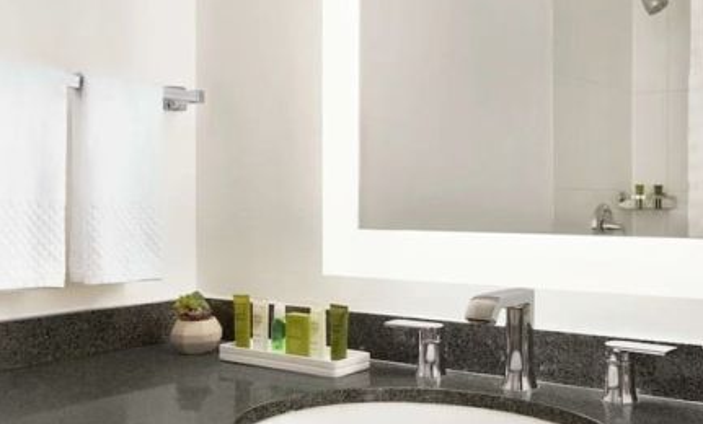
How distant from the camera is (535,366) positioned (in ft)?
4.06

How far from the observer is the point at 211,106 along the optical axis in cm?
177

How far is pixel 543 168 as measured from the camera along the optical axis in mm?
1332

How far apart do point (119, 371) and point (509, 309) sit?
68 cm

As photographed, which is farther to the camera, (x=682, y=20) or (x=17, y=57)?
(x=17, y=57)

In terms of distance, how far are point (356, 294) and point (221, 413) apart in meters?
0.43

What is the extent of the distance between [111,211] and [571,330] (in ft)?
2.70

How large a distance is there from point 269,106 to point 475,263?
1.79 feet

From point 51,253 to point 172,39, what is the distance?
21.2 inches

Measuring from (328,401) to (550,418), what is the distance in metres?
0.34

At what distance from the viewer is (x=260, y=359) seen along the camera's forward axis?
4.80 feet

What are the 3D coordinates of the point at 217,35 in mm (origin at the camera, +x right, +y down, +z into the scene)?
(-270, -363, 1751)

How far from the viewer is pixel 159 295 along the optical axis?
1719 millimetres

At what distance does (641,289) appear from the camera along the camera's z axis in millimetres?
1189

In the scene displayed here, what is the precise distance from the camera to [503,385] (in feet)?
4.07

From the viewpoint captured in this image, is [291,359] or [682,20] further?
[291,359]

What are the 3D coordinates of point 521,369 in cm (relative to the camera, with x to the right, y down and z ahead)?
(25, 23, 121)

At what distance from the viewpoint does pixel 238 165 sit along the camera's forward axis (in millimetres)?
1716

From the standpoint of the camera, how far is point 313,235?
5.25 ft

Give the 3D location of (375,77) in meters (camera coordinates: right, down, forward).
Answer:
(0.05, -0.25, 1.56)

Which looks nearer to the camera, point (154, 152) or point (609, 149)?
point (609, 149)
